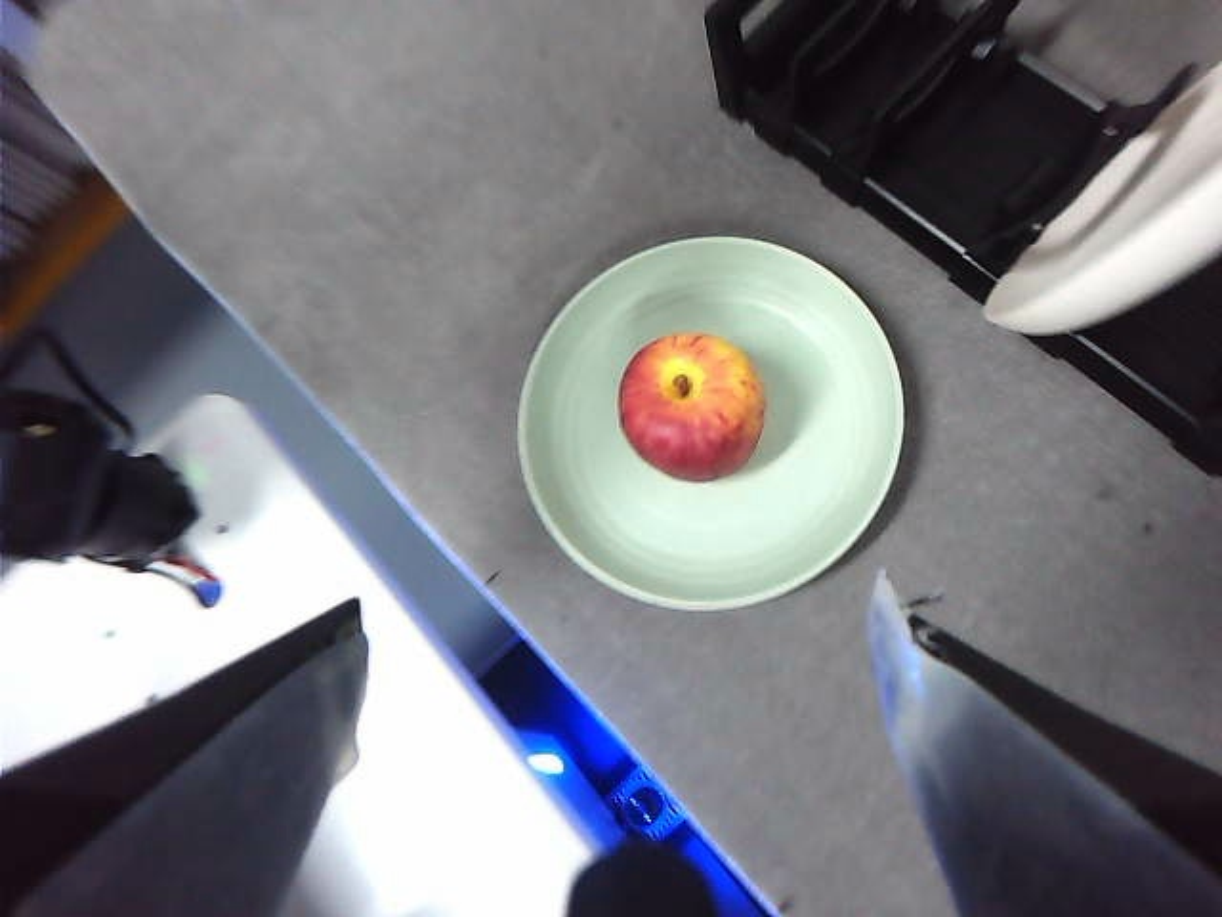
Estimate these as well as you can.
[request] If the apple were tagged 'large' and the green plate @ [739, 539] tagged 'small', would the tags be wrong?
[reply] Yes
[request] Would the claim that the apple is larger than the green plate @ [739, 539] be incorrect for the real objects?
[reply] Yes
